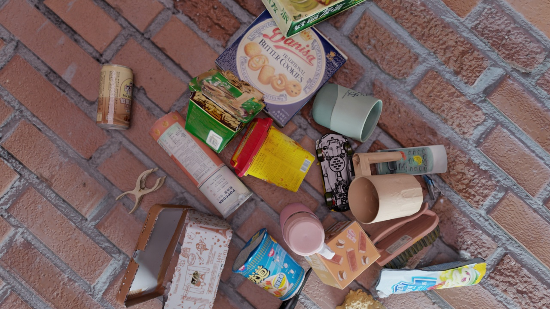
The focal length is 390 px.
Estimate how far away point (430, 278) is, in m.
0.702
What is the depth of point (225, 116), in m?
0.649
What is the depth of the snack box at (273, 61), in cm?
75.5
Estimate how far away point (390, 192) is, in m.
0.664
